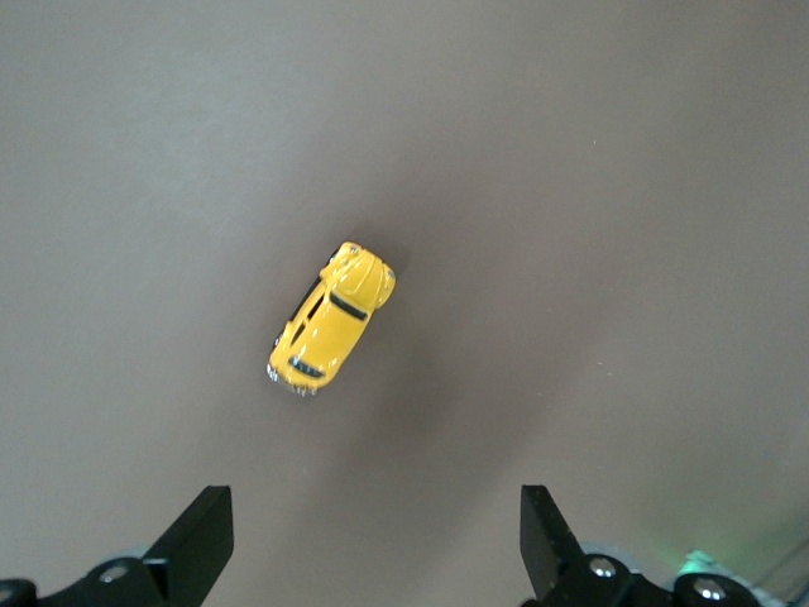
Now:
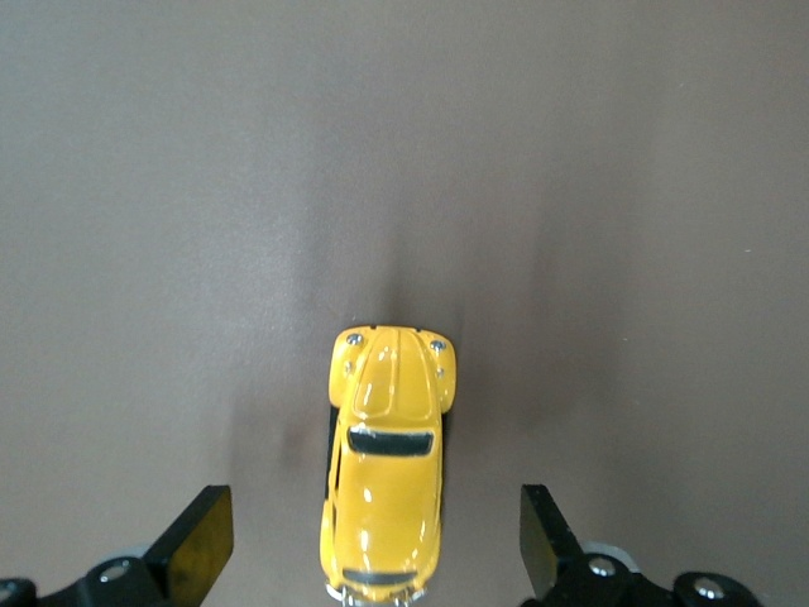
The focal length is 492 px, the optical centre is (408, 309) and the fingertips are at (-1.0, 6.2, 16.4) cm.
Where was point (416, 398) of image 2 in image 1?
[369, 294]
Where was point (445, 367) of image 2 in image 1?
[388, 287]
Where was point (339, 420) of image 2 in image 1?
[324, 283]
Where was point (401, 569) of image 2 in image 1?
[318, 368]
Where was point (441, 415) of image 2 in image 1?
[374, 308]
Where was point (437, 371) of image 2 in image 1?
[384, 287]
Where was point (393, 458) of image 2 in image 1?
[346, 315]
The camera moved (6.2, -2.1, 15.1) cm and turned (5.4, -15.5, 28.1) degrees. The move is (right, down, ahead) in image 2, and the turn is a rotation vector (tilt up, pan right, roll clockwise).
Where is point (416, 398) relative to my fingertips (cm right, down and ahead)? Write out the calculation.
In image 1: (369, 294)
Lens distortion: small
With the camera's turn undone = (369, 294) rotated by (-5.4, 15.5, -28.1) degrees = (507, 327)
Parallax in x = 507 − 416 = 91 px
Pixels from centre = 507 − 408 = 99 px
Depth = (focal length × move right − pixels from centre × move ahead) / parallax = (492 × 6.2 − 99 × 15.1) / 91 = (3050.4 − 1494.9) / 91 = 1555.5 / 91 = 17.1 cm
Right of the camera = (x − centre x) × depth / focal length = (416 − 408) × 17.1 / 492 = 0.3 cm
Down from the camera = (y − centre y) × depth / focal length = (398 − 309) × 17.1 / 492 = 3.1 cm
Offset = (right, down, depth) − fingertips = (0.3, 3.1, 17.1) − (-1.0, 6.2, 16.4) = (1.3, -3.1, 0.7) cm
Between the fingers? no
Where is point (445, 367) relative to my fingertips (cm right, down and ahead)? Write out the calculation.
In image 1: (388, 287)
Lens distortion: small
With the camera's turn undone = (388, 287) rotated by (-5.4, 15.5, -28.1) degrees = (521, 311)
Parallax in x = 521 − 445 = 76 px
Pixels from centre = 521 − 408 = 113 px
Depth = (focal length × move right − pixels from centre × move ahead) / parallax = (492 × 6.2 − 113 × 15.1) / 76 = (3050.4 − 1706.3) / 76 = 1344.1 / 76 = 17.7 cm
Right of the camera = (x − centre x) × depth / focal length = (445 − 408) × 17.7 / 492 = 1.3 cm
Down from the camera = (y − centre y) × depth / focal length = (367 − 309) × 17.7 / 492 = 2.1 cm
Offset = (right, down, depth) − fingertips = (1.3, 2.1, 17.7) − (-1.0, 6.2, 16.4) = (2.3, -4.1, 1.3) cm
Between the fingers? no
